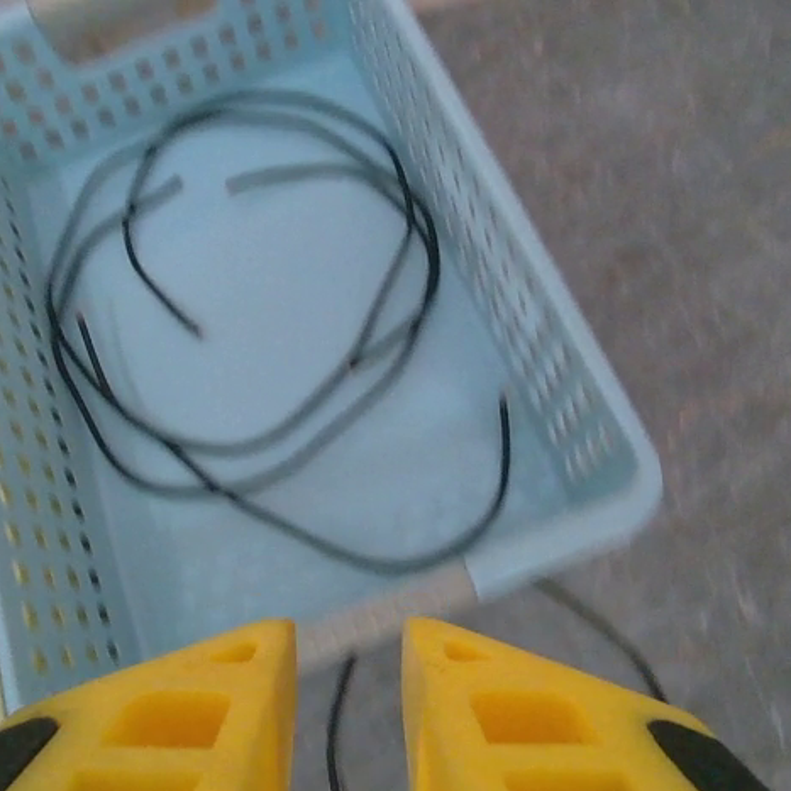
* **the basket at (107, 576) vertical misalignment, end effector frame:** Down 11.3 cm
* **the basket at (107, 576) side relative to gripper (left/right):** Left
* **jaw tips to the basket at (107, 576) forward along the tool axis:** 14.6 cm
